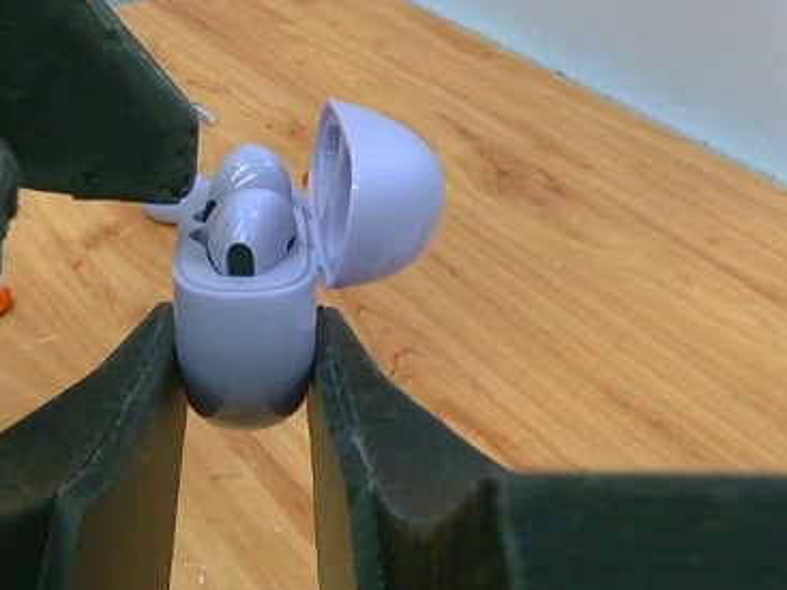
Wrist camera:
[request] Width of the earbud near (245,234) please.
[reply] 14 mm
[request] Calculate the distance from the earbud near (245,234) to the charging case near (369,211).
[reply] 17 mm
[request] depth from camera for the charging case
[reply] 108 mm
